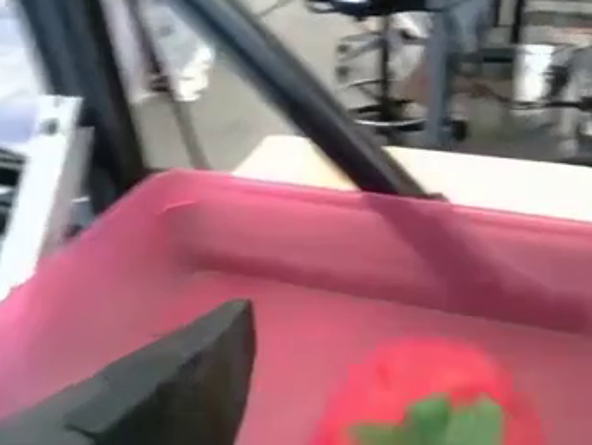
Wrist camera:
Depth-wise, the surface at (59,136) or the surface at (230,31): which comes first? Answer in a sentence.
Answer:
Of the two, the surface at (59,136) and the surface at (230,31), the one nearest the camera is the surface at (230,31).
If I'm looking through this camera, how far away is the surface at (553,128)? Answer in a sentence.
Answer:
By my estimate, the surface at (553,128) is 197 centimetres from the camera.
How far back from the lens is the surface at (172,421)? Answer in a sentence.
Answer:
The distance from the camera to the surface at (172,421) is 8 centimetres.
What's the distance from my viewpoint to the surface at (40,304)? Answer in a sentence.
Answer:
The z-distance from the camera to the surface at (40,304) is 25 centimetres.
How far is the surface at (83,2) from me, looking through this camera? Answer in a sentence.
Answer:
The surface at (83,2) appears at a camera distance of 29 centimetres.
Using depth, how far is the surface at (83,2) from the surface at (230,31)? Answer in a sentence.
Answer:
distance from the surface at (83,2) to the surface at (230,31) is roughly 8 centimetres
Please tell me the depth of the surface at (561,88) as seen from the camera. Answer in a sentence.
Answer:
From the lens, the surface at (561,88) is about 213 centimetres away.
